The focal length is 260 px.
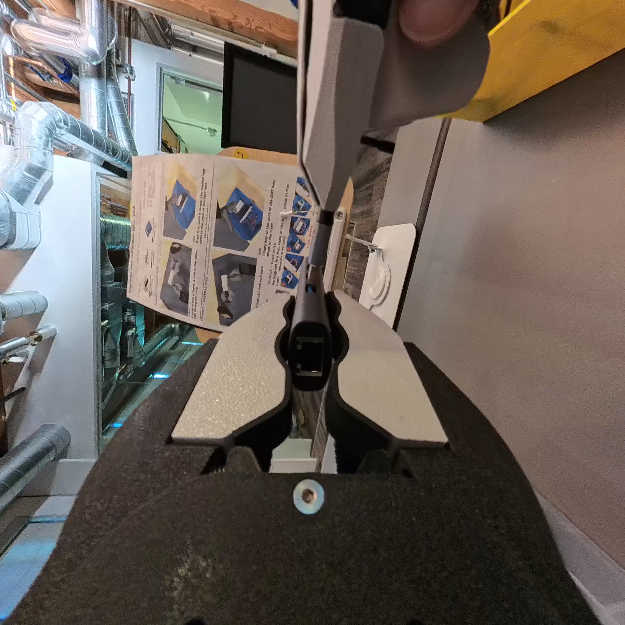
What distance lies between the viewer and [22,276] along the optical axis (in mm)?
2284

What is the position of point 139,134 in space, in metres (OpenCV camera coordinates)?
(-2.145, -2.202, 3.251)

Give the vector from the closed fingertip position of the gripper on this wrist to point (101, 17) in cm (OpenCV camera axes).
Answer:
(-174.4, -242.5, 202.1)

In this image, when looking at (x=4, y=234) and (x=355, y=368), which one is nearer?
(x=355, y=368)

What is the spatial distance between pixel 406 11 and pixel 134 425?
0.131 metres

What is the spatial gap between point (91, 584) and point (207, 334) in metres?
0.465

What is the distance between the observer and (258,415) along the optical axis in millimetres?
68

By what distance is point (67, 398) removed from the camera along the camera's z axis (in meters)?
2.594

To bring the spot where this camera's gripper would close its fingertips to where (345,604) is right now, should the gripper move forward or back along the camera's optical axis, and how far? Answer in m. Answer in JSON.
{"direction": "back", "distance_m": 0.106}

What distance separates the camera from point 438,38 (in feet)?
0.246

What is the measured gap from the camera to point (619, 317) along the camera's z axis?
0.594 feet

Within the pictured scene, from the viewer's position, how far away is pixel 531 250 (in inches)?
9.71

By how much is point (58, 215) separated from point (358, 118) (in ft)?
10.310

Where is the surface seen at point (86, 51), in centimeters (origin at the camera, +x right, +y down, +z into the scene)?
(-187.3, -216.7, 217.5)

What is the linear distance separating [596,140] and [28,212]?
3.184m

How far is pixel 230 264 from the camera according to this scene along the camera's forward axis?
1.449 ft

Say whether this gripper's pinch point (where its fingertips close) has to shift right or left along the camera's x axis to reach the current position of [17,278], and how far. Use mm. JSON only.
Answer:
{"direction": "left", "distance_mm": 2567}

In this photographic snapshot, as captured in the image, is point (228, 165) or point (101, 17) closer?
point (228, 165)

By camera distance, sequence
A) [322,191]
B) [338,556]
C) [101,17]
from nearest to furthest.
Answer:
[338,556] < [322,191] < [101,17]

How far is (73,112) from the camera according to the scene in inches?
120.02

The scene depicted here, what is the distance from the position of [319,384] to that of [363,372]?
0.021 m

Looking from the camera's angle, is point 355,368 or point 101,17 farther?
point 101,17

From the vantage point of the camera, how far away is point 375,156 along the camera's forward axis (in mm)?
2501

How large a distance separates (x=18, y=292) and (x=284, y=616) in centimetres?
325.1

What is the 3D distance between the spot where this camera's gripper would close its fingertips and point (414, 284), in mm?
322

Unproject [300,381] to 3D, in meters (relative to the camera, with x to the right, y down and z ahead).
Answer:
(-0.004, 0.026, 0.096)

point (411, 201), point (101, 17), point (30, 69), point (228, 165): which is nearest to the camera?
point (228, 165)
